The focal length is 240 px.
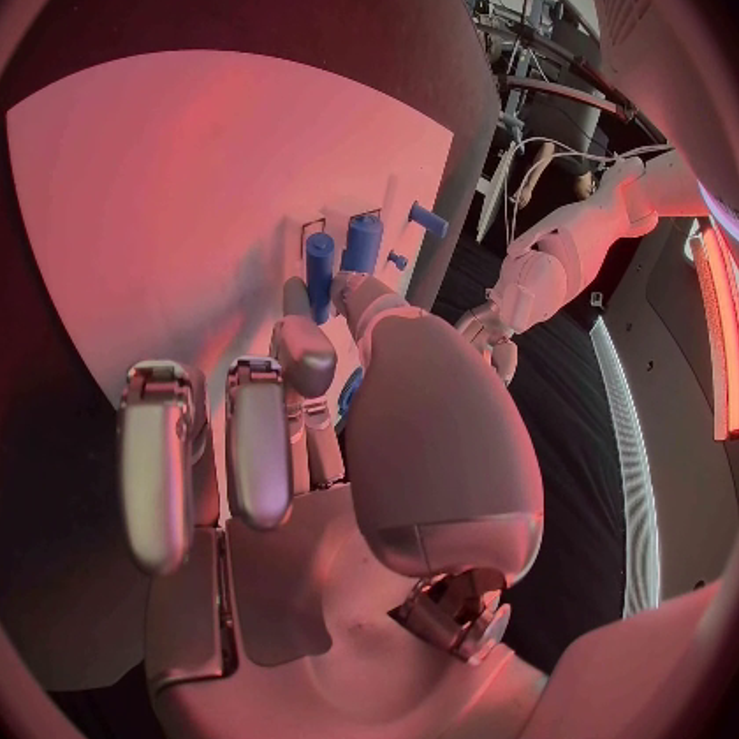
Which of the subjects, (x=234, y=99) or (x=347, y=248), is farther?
(x=347, y=248)

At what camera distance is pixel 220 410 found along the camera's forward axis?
0.133 m

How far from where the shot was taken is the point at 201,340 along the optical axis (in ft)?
0.323

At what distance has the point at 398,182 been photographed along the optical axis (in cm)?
18.6

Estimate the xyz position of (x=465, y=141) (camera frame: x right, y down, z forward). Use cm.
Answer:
(16.8, -29.8, 30.5)

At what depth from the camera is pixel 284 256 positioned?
0.122 m

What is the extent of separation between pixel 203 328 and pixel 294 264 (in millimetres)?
62

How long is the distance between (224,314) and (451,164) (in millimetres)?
358

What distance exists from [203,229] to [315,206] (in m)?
0.068

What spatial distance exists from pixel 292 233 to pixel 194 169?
0.064 meters

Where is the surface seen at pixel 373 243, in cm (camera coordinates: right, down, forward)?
(0.4, -6.4, 14.1)

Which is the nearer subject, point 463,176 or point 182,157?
point 182,157

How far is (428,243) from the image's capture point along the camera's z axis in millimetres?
388

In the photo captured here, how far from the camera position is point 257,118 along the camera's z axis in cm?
6.8

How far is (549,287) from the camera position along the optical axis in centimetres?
27.6

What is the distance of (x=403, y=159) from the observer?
17.5cm

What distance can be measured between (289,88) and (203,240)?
0.220ft

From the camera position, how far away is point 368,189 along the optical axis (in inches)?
6.13

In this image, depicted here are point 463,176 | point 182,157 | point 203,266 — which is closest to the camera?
point 182,157

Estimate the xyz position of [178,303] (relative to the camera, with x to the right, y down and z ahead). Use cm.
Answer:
(-8.2, -2.2, 7.9)

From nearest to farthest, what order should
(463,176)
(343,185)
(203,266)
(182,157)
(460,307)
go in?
1. (182,157)
2. (203,266)
3. (343,185)
4. (463,176)
5. (460,307)

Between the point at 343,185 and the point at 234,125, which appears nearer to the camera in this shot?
the point at 234,125

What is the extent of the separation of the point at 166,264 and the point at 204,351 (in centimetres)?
4.5
